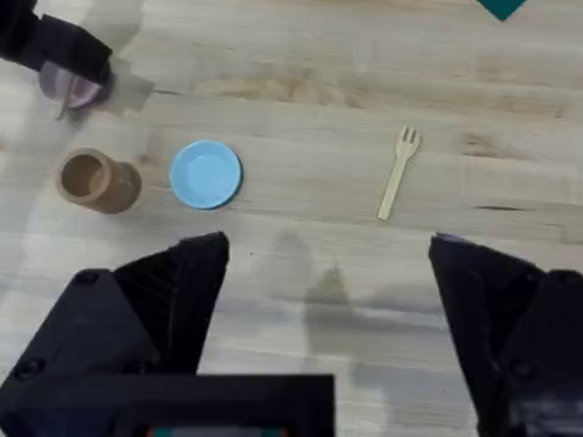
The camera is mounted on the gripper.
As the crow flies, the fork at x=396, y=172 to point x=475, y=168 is 0.09 m.
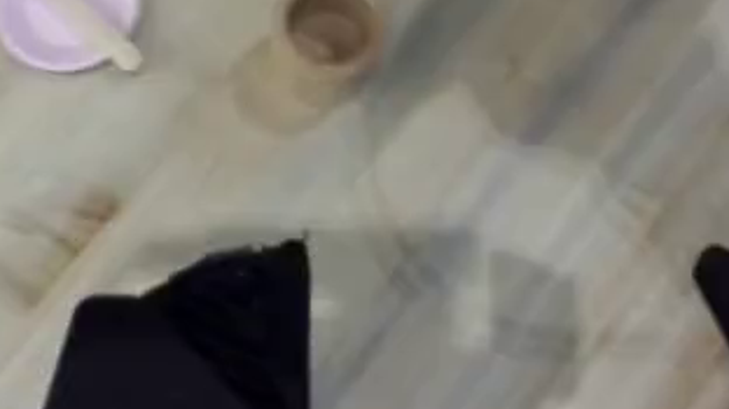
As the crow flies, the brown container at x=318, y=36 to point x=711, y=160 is 0.23 m.
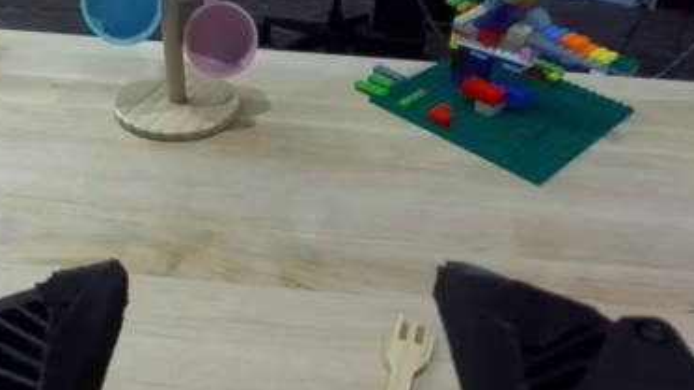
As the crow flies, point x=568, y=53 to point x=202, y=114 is 0.28 m.
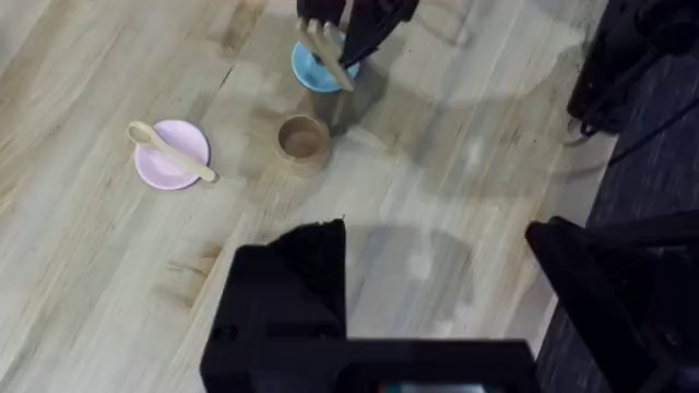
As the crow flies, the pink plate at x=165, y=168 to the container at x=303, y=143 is 0.16 m.
